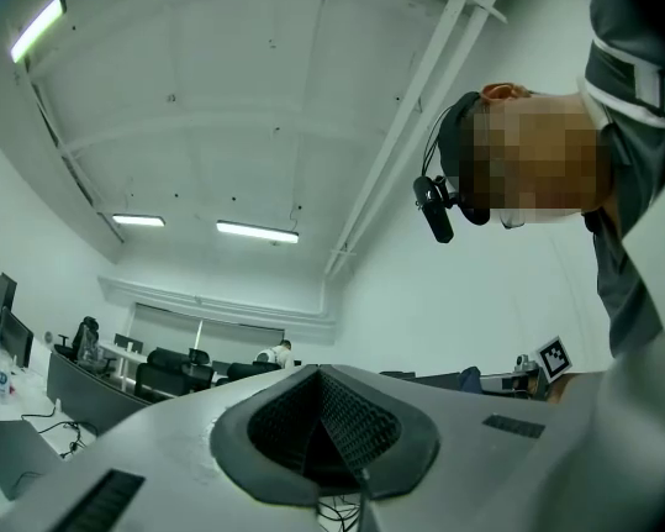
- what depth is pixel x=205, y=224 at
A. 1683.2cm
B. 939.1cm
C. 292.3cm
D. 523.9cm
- C. 292.3cm
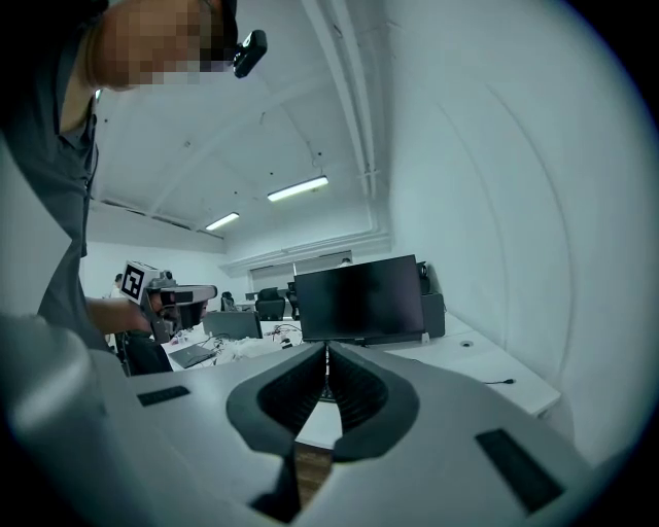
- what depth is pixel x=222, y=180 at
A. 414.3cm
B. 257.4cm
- B. 257.4cm
